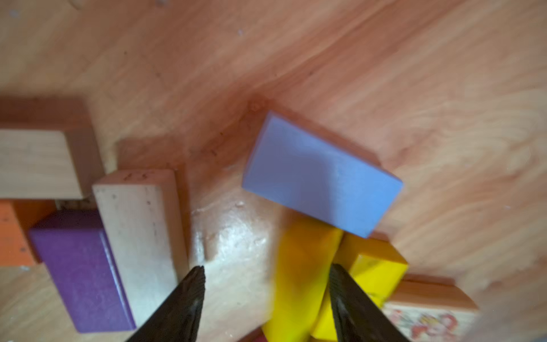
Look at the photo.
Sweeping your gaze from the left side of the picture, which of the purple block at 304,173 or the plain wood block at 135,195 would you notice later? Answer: the purple block
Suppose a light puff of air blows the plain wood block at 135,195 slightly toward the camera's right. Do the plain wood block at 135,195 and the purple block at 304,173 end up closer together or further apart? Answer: closer together
